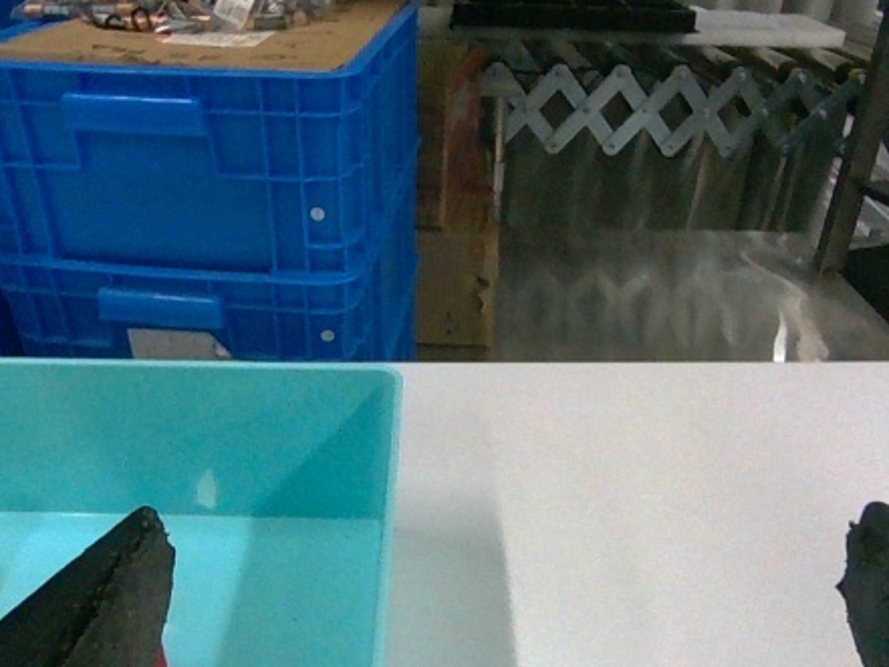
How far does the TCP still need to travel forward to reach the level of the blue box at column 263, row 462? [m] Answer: 0.27 m.
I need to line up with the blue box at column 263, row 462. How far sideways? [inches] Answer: Left: 4 in.
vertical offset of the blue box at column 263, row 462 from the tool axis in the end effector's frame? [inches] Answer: Down: 8 in.
